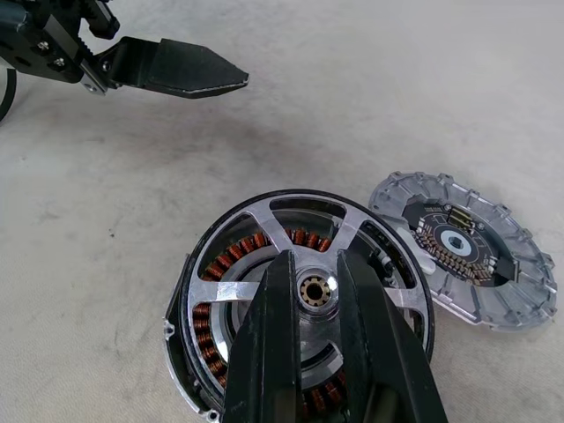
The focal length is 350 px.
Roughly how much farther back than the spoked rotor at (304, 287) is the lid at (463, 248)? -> 5.0 centimetres
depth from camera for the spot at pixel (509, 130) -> 22.2 centimetres
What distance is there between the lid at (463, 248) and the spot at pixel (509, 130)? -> 11.8 centimetres
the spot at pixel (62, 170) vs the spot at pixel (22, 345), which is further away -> The spot at pixel (62, 170)
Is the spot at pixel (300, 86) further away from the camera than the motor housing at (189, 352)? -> Yes
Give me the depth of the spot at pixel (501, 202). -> 18.7 centimetres
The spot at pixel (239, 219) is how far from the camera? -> 11.7 centimetres
